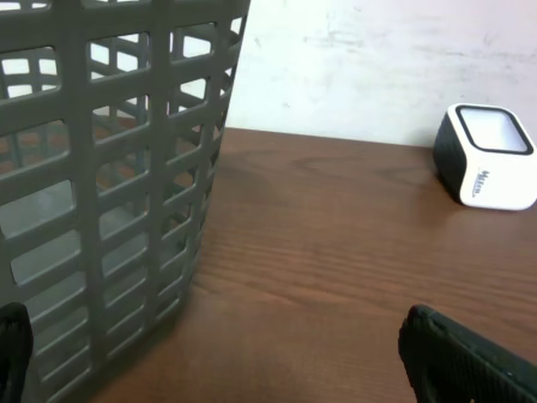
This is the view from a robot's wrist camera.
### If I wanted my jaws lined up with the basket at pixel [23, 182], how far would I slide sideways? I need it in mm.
left by 61

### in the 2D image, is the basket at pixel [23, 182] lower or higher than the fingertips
higher

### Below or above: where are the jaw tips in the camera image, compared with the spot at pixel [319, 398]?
above

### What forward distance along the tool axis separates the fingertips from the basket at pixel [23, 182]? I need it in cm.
4.3

